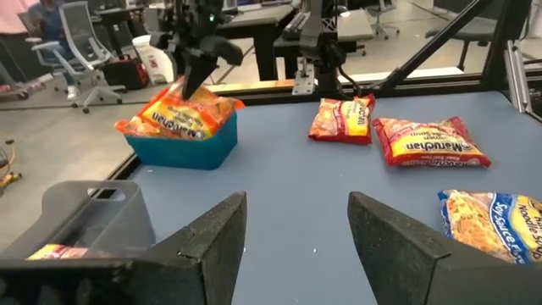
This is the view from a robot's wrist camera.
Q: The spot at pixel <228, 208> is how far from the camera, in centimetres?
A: 8.8 centimetres
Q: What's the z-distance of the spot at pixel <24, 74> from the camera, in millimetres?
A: 3970 millimetres
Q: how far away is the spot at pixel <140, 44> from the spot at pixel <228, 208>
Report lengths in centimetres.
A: 399.2 centimetres
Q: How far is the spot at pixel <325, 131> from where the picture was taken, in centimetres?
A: 50.4 centimetres
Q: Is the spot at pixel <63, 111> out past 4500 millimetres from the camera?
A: No
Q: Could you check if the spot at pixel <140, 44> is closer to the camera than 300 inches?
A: Yes
